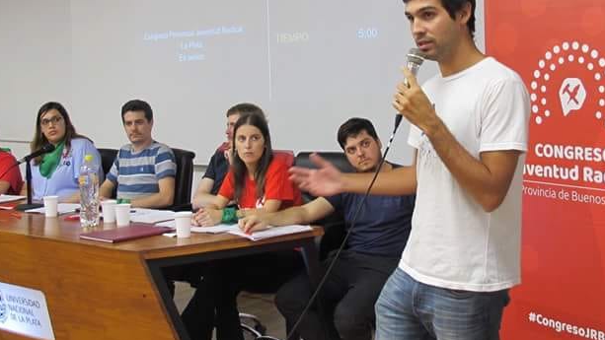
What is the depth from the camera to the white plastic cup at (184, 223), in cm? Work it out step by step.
Opposite edges: (183, 211), (183, 238)
Actual span across the line of sight ≈ 9.3 cm
Span in the image = 238 − 211 = 27 px
Focal length ≈ 770 px
Distance from the camera = focal length × actual span ÷ span in the image = 770 × 9.3 ÷ 27 = 265.2 cm
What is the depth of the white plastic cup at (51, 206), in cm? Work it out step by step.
Opposite edges: (50, 195), (50, 217)
Actual span across the line of sight ≈ 9.2 cm
Span in the image = 217 − 195 = 22 px
Distance from the camera = focal length × actual span ÷ span in the image = 770 × 9.2 ÷ 22 = 322.0 cm
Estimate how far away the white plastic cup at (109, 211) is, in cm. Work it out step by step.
Opposite edges: (108, 199), (108, 224)
Actual span across the line of sight ≈ 9.6 cm
Span in the image = 224 − 199 = 25 px
Distance from the camera = focal length × actual span ÷ span in the image = 770 × 9.6 ÷ 25 = 295.7 cm
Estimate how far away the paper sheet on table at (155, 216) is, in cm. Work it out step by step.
Opposite edges: (130, 216), (174, 218)
Actual span across the line of sight ≈ 18.0 cm
Span in the image = √((174 − 130)² + (218 − 216)²) = 44 px
Distance from the camera = focal length × actual span ÷ span in the image = 770 × 18.0 ÷ 44 = 315.0 cm
